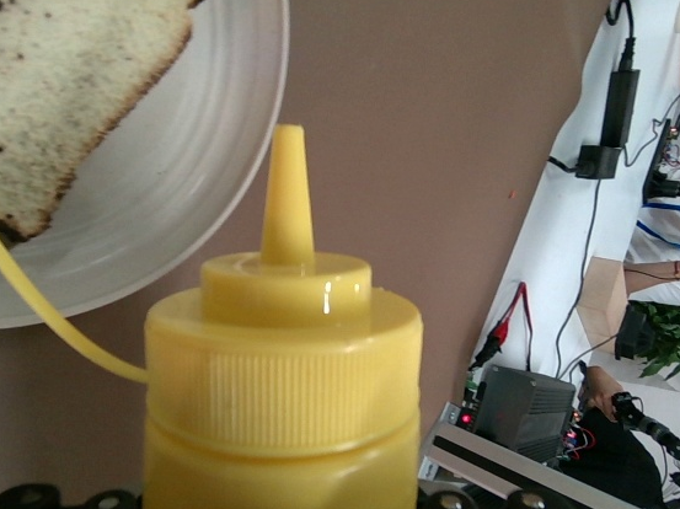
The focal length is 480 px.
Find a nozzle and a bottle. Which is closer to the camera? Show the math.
Nozzle: at (285, 194), depth ≈ 9.7 cm
Bottle: at (283, 390), depth ≈ 7.7 cm
Depths: 7.7 < 9.7
Closer: bottle
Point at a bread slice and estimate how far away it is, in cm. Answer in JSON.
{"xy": [43, 89], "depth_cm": 14.1}
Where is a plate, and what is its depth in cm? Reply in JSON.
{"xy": [202, 169], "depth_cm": 19.2}
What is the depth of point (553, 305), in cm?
72.1
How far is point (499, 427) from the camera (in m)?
0.527
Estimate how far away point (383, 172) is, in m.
0.310
